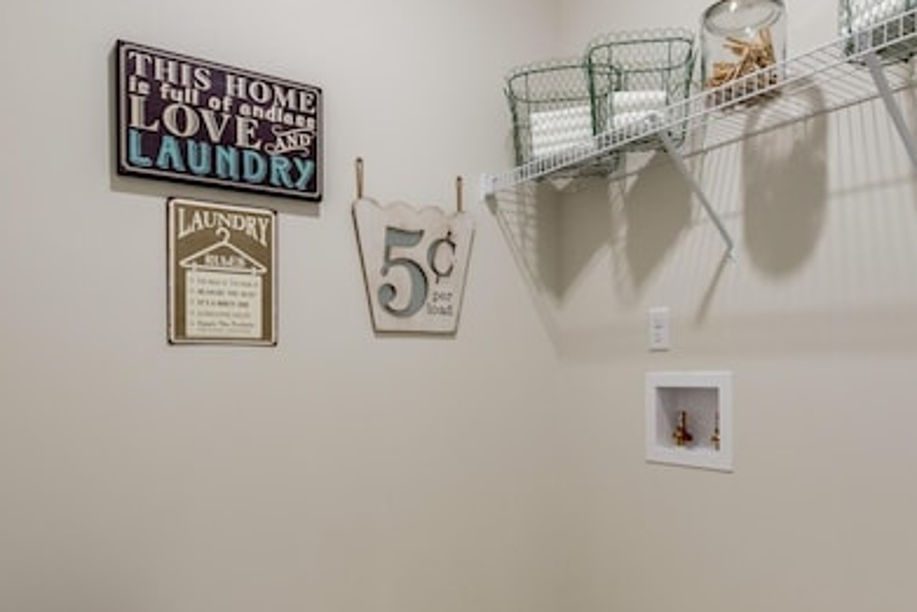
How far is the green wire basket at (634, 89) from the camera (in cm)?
185.9
